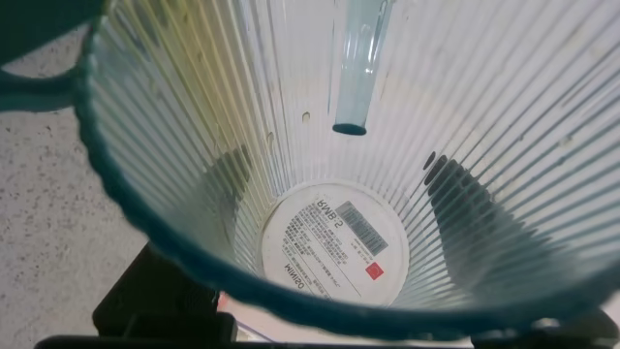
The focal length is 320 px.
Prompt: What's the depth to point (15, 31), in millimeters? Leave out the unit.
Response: 83

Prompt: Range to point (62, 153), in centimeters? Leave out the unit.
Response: 20.5

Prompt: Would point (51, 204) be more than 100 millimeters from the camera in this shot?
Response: yes

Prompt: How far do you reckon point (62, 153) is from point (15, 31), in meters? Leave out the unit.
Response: 0.149

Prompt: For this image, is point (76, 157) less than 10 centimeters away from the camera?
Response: no

